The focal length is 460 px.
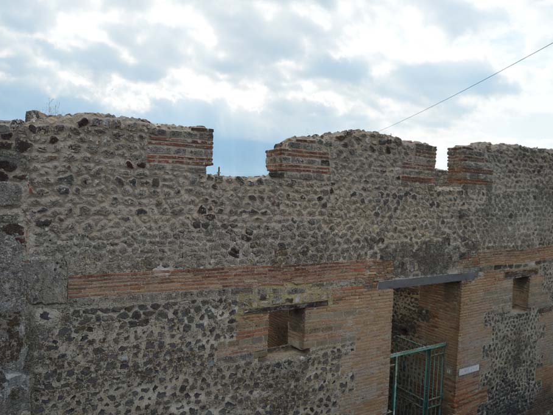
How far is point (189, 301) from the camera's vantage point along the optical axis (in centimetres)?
505

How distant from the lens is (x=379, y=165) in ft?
21.2

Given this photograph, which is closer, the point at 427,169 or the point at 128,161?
the point at 128,161

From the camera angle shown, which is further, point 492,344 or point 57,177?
point 492,344

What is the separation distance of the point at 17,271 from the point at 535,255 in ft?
28.3

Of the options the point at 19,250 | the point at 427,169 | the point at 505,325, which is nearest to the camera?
the point at 19,250

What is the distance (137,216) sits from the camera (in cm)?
480

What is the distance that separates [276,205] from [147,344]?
6.97 ft

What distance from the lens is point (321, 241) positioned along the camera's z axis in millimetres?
5950

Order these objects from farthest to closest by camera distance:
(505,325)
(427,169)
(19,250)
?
(505,325) > (427,169) > (19,250)

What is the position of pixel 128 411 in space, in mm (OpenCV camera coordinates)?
(-1523, 2104, 4794)

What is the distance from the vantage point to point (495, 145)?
809cm

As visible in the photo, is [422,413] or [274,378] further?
[422,413]

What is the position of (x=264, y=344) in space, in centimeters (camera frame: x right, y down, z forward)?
(-15, 164, 555)

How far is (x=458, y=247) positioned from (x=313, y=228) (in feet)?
9.72

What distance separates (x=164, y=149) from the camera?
4.90 meters

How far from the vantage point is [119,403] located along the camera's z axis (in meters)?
4.74

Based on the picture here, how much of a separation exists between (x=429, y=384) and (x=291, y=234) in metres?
4.15

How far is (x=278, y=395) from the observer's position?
5.68 meters

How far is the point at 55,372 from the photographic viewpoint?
176 inches

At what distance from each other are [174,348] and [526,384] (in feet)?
23.9

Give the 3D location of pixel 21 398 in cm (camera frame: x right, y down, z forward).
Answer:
(-235, 176, 430)

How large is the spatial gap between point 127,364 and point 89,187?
184 centimetres
